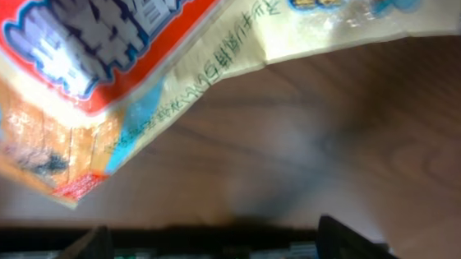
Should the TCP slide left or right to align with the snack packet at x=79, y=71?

Left.

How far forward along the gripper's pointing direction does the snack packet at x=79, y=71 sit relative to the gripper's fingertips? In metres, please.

~0.013 m.

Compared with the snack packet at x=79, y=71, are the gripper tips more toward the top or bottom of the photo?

Bottom.

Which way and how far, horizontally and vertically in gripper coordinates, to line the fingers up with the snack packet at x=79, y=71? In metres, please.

0.040 m left, then 0.057 m up.

